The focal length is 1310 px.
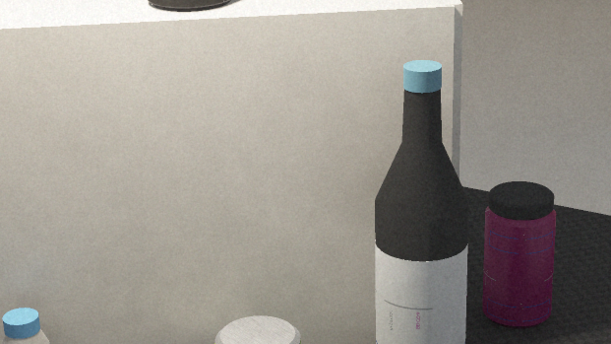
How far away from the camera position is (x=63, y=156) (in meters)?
1.079

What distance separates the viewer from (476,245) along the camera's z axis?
1410 mm

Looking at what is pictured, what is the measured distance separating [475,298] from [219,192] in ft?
1.086

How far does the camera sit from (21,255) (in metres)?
1.111

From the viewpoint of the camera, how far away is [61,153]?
1.078 meters

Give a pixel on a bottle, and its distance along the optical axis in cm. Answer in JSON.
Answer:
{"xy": [421, 262], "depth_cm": 104.6}

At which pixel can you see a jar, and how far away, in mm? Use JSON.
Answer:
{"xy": [519, 254], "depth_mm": 1206}

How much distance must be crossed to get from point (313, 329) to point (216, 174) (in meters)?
0.171

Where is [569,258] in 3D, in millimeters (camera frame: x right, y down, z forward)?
(276, 91, 1376)

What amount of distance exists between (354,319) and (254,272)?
0.101 m

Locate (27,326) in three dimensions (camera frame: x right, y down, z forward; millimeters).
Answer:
(-232, 128, 1083)

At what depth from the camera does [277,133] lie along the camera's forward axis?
1085 millimetres

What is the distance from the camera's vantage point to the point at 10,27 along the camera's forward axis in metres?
1.038

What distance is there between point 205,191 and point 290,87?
0.116 meters

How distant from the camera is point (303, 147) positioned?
1092mm

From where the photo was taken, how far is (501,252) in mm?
1213
